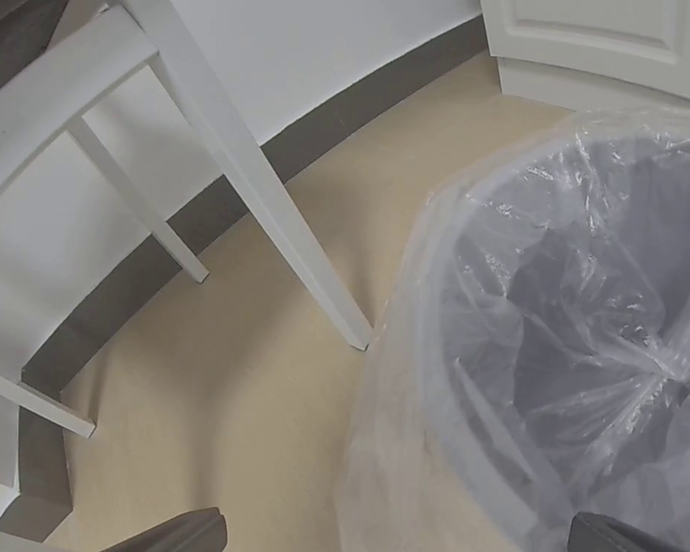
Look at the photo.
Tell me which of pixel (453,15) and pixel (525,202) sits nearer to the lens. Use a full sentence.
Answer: Comparing how far pixel (453,15) and pixel (525,202) are from the camera, the nearer is pixel (525,202).
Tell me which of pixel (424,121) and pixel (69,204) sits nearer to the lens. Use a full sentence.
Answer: Comparing how far pixel (424,121) and pixel (69,204) are from the camera, the nearer is pixel (69,204).
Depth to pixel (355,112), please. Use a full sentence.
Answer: The distance between the camera and pixel (355,112) comes out to 81.0cm.
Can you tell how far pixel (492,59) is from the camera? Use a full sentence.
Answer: Seen from the camera, pixel (492,59) lies at a depth of 86.0cm.
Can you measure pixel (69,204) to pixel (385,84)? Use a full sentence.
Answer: The actual distance between pixel (69,204) and pixel (385,84) is close to 66.5cm.
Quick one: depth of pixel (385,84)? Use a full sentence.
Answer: The depth of pixel (385,84) is 81.9cm.
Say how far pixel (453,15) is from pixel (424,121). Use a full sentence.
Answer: The segment joining pixel (453,15) and pixel (424,121) has a length of 34.1cm.
